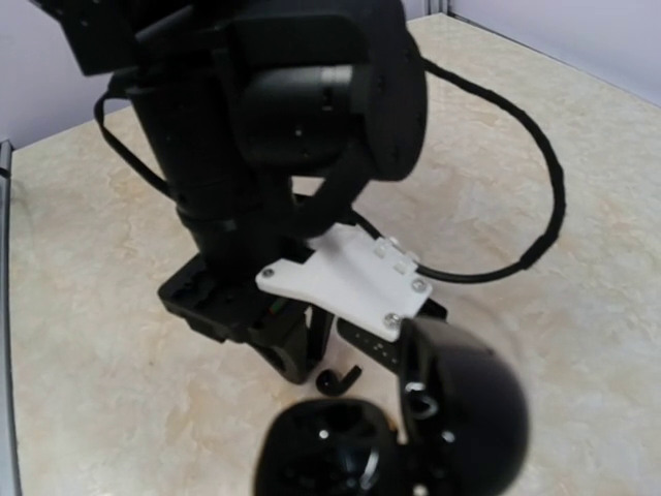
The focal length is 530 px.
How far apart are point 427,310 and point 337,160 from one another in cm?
9.6

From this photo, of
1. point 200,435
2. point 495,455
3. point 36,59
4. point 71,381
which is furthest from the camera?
point 36,59

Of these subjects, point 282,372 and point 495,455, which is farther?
point 282,372

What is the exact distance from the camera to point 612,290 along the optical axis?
354 mm

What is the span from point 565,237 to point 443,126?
0.20m

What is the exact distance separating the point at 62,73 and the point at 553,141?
63.6 centimetres

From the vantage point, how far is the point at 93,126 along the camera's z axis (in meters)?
0.66

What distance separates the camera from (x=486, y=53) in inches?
27.24

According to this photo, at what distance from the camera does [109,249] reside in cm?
45.9

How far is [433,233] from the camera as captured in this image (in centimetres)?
42.4

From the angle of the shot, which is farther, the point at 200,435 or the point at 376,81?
the point at 200,435

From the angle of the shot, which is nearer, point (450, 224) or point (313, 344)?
point (313, 344)

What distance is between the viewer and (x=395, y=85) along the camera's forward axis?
17.3cm

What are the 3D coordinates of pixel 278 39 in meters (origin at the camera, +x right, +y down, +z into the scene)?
(-0.015, -0.068, 0.166)

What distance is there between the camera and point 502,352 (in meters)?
0.33

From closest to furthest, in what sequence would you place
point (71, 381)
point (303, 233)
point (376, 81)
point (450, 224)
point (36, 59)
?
point (376, 81), point (303, 233), point (71, 381), point (450, 224), point (36, 59)

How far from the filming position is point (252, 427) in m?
0.31

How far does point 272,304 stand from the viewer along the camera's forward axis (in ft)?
0.82

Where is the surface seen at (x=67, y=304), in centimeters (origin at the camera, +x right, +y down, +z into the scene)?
(-21.4, 4.7, 41.1)

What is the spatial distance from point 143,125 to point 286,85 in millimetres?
76

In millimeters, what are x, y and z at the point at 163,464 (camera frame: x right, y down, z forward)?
(-97, 130, 297)

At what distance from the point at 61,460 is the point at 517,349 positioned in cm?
30.4

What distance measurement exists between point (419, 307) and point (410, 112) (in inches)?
3.55
